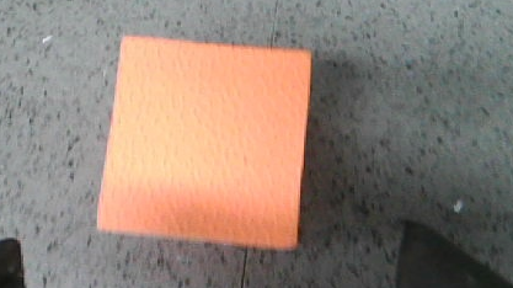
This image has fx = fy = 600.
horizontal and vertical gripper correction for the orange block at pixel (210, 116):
0.000m to the left, 0.004m up
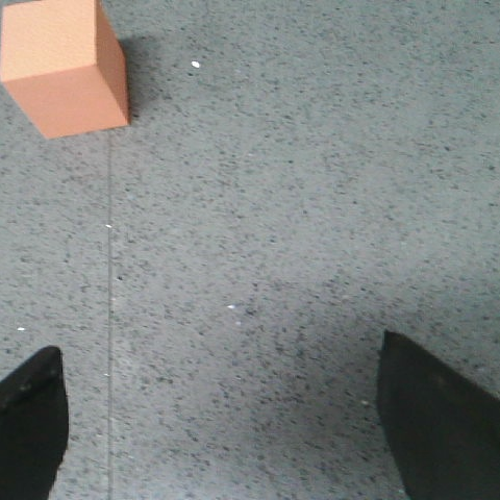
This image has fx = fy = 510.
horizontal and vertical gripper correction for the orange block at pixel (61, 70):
0.093m to the left, 0.057m up
